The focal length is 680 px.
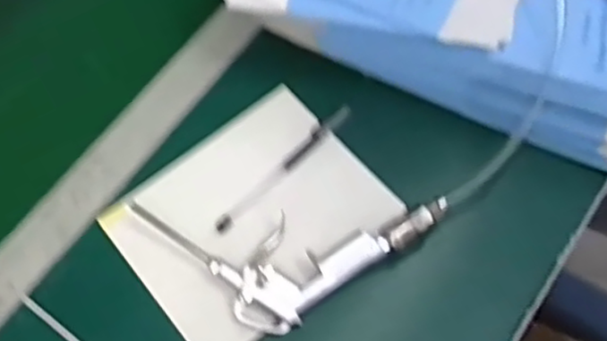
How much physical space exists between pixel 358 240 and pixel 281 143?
102 millimetres

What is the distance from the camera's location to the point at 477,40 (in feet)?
1.65

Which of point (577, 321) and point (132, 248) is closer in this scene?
point (132, 248)

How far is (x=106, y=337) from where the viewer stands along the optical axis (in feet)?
1.57

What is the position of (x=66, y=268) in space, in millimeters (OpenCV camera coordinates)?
(-180, 75, 496)

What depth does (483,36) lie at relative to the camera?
1.647 ft

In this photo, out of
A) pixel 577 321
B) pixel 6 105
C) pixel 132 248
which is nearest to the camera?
pixel 132 248

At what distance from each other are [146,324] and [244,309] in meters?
0.07

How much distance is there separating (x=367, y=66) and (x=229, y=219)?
6.60 inches

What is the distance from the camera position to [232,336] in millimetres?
478

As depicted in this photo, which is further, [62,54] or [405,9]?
[62,54]

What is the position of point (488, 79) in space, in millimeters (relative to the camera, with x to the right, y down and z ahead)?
(132, -67, 514)

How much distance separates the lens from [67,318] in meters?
0.48

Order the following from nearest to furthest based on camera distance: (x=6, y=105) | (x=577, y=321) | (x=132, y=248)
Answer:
(x=132, y=248), (x=577, y=321), (x=6, y=105)

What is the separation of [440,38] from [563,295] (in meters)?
0.33

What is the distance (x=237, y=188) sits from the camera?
52.2 centimetres

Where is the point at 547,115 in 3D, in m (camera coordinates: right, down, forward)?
(0.176, -0.041, 0.522)

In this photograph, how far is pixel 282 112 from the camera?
0.56 meters

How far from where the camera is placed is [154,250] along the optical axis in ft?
1.66

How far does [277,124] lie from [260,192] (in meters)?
0.06

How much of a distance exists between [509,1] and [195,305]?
1.043ft

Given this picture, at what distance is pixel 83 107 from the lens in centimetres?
94.6
